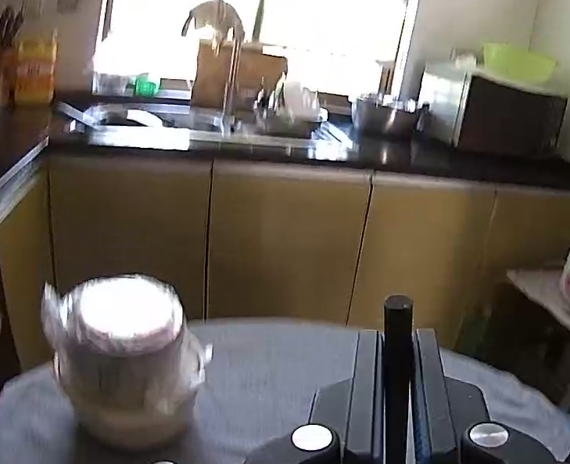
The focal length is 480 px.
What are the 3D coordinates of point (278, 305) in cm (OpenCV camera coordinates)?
(-2.0, 20.5, 134.4)

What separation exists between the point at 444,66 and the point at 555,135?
1.575 ft

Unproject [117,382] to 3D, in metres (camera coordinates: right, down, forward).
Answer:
(-0.175, 0.149, 0.452)

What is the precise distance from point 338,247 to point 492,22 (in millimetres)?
1188

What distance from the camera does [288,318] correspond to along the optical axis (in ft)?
4.496

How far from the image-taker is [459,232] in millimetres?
1368

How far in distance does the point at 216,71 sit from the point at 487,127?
92.3 centimetres

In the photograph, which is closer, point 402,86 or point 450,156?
point 450,156

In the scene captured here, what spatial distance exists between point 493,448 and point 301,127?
1380 mm

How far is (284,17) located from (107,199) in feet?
3.139

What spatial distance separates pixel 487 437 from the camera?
7.4cm

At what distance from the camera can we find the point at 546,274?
4.459ft

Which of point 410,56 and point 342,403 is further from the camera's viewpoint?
point 410,56

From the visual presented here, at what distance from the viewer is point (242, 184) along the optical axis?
1191 mm

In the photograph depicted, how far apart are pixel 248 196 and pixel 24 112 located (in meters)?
0.786

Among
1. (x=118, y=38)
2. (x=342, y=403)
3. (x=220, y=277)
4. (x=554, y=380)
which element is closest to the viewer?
(x=342, y=403)

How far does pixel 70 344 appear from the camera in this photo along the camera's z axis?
1.488 ft

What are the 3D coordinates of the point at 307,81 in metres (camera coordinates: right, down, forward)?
(0.072, -0.562, 1.747)

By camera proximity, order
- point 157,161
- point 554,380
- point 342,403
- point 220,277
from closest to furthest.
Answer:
point 342,403, point 157,161, point 220,277, point 554,380

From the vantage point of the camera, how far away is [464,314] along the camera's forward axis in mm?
1497

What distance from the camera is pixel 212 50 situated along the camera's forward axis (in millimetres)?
1531

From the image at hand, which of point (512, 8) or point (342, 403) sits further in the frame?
point (512, 8)

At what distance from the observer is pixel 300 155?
1198 mm
